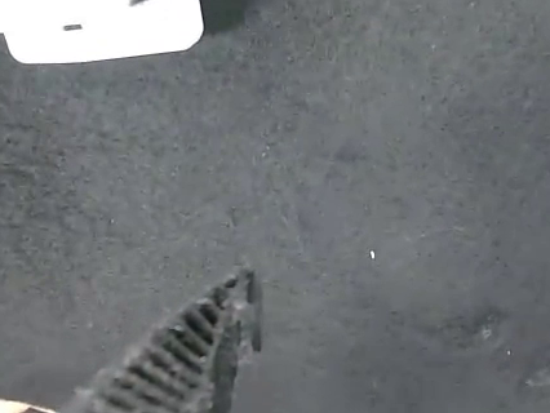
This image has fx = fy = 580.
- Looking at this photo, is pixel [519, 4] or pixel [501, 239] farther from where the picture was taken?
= pixel [501, 239]
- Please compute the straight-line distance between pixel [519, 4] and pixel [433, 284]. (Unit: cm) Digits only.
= 9.0
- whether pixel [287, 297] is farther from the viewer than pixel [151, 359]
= Yes
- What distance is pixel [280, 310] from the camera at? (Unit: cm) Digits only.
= 20.4
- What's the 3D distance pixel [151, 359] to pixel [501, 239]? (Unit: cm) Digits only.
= 12.8
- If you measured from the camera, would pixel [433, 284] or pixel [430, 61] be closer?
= pixel [430, 61]
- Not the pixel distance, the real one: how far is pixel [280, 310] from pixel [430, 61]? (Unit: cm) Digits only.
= 9.7
